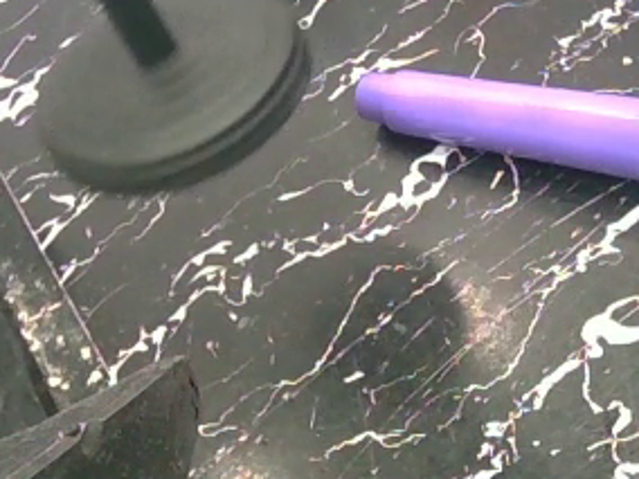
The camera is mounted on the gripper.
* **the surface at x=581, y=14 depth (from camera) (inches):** 18
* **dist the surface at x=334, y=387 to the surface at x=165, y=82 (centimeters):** 14
